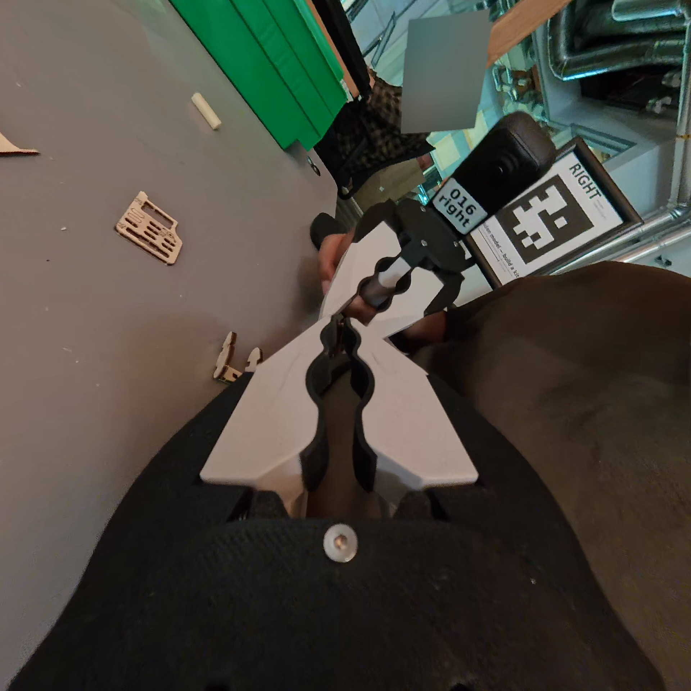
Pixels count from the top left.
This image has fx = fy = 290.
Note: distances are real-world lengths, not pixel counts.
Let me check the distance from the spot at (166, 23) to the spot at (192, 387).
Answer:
roughly 354 millimeters
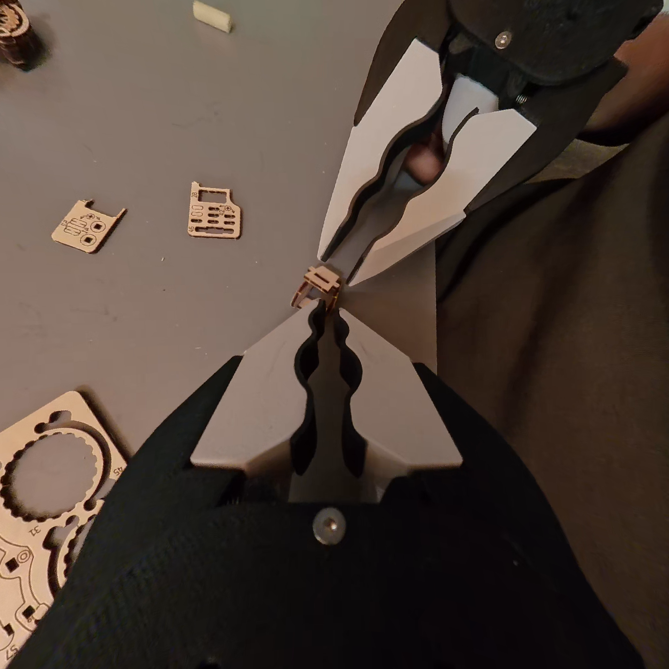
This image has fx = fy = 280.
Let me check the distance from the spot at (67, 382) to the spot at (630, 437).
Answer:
roughly 257 millimeters
